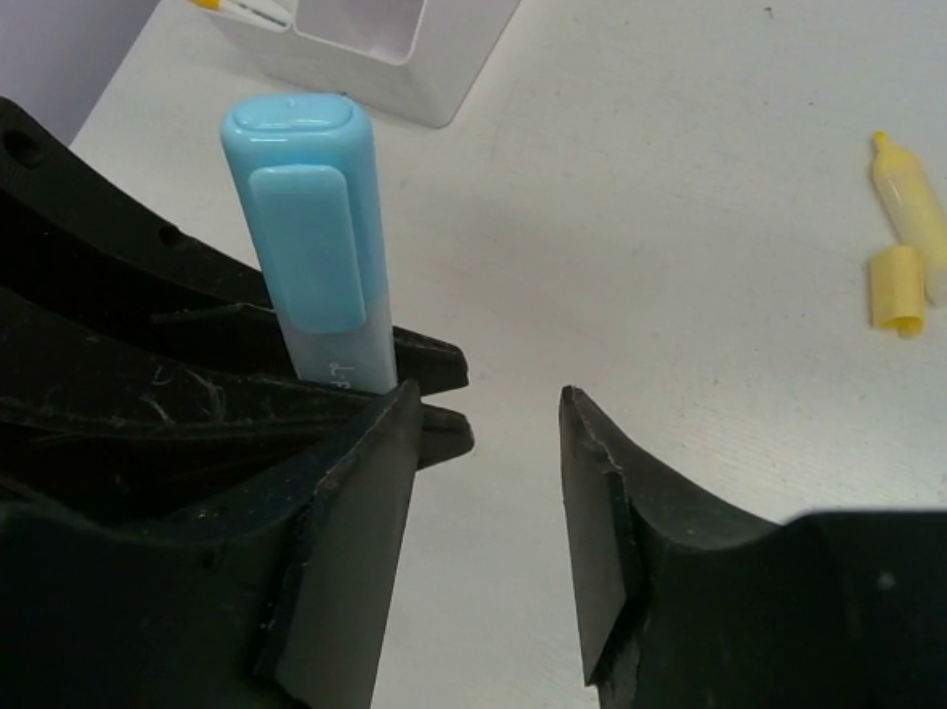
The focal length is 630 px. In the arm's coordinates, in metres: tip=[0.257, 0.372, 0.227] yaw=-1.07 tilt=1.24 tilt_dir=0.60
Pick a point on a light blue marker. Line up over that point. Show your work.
Light blue marker: pixel (297, 148)
Going straight down, the gripper lands at: (611, 486)
Offset right in the image ≈ -0.009 m
Offset up in the image ≈ 0.025 m
Image right, in the arm's axes = (cos(yaw), sin(yaw)) = (cos(-1.07), sin(-1.07)) = (0.480, -0.877)
Image up, in the arm's axes = (-sin(yaw), cos(yaw)) = (0.877, 0.480)
Move = offset right × image right + offset up × image up = -0.009 × (0.480, -0.877) + 0.025 × (0.877, 0.480) = (0.018, 0.020) m
Target = tip + move = (0.257, 0.372) + (0.018, 0.020) = (0.275, 0.392) m
Length of the move = √(0.018² + 0.020²) = 0.027 m
Lined up to begin with (within 0.02 m)? 0.027 ≥ 0.02, so no
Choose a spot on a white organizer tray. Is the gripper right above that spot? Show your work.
White organizer tray: pixel (394, 36)
Going straight down, the gripper lands at: (611, 486)
Offset right in the image ≈ -0.130 m
Offset up in the image ≈ 0.300 m
Image right, in the arm's axes = (cos(yaw), sin(yaw)) = (cos(-1.07), sin(-1.07)) = (0.480, -0.877)
Image up, in the arm's axes = (-sin(yaw), cos(yaw)) = (0.877, 0.480)
Move = offset right × image right + offset up × image up = -0.130 × (0.480, -0.877) + 0.300 × (0.877, 0.480) = (0.201, 0.258) m
Target = tip + move = (0.257, 0.372) + (0.201, 0.258) = (0.458, 0.630) m
Length of the move = √(0.201² + 0.258²) = 0.327 m
Lined up (within 0.02 m)? 0.327 ≥ 0.02, so no
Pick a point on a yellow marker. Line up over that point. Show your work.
Yellow marker: pixel (904, 188)
Going straight down, the gripper lands at: (611, 486)
Offset right in the image ≈ 0.164 m
Offset up in the image ≈ 0.149 m
Image right, in the arm's axes = (cos(yaw), sin(yaw)) = (cos(-1.07), sin(-1.07)) = (0.480, -0.877)
Image up, in the arm's axes = (-sin(yaw), cos(yaw)) = (0.877, 0.480)
Move = offset right × image right + offset up × image up = 0.164 × (0.480, -0.877) + 0.149 × (0.877, 0.480) = (0.209, -0.072) m
Target = tip + move = (0.257, 0.372) + (0.209, -0.072) = (0.466, 0.300) m
Length of the move = √(0.209² + (-0.072)²) = 0.221 m
Lined up to begin with (within 0.02 m)? 0.221 ≥ 0.02, so no
